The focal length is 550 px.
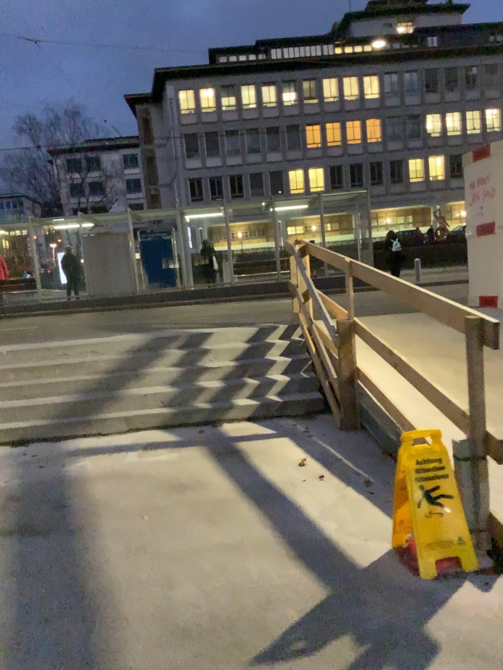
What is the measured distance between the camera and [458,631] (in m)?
2.11

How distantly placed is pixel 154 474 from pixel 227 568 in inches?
65.5

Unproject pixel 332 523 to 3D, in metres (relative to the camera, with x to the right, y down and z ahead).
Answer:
(0.47, 1.11, 3.13)

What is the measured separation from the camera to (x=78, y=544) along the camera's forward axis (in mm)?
3137

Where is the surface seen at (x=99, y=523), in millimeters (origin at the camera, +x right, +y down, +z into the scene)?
(-926, 1203, 3406)

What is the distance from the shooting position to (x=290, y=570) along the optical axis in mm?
2650

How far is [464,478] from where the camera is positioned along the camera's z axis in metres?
2.66

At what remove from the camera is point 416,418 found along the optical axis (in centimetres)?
407

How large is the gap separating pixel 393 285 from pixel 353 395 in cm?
161

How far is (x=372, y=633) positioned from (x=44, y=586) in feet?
5.18

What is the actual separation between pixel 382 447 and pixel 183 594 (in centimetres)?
224

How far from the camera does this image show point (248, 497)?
3.64 meters

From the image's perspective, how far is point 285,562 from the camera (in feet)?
8.96

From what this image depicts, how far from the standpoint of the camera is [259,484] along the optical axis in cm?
387

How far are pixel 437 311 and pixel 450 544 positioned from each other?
115 cm

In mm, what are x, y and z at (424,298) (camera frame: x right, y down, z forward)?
(992, -167, 3162)

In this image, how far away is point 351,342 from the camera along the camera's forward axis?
486 centimetres
